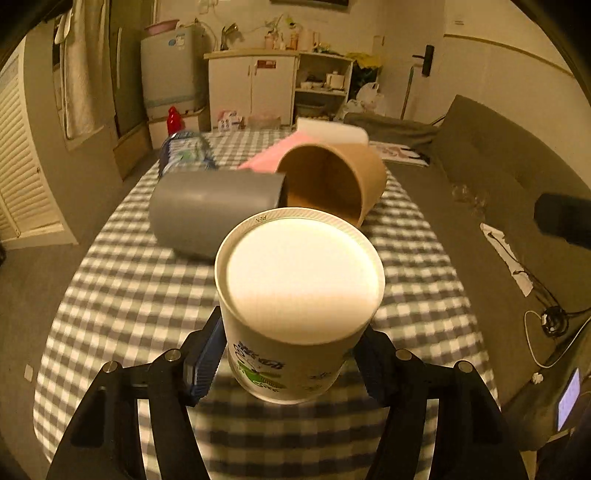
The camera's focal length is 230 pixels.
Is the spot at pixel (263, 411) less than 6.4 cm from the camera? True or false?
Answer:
false
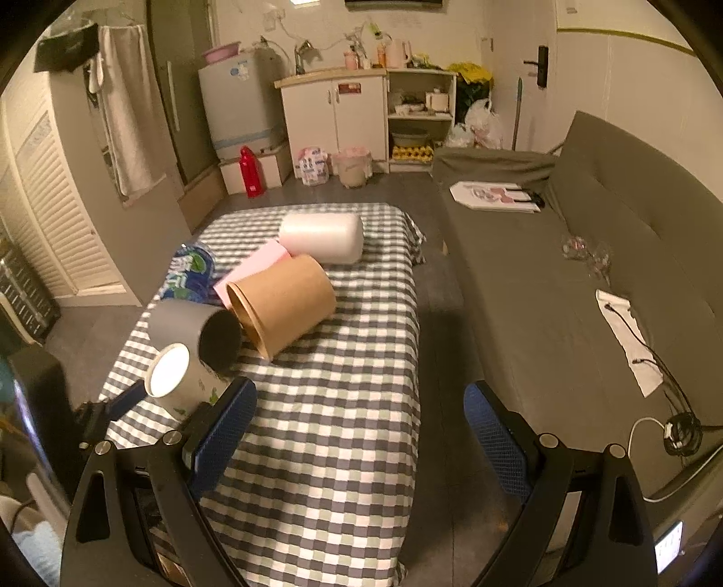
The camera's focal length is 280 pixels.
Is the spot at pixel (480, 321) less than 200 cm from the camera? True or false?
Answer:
true
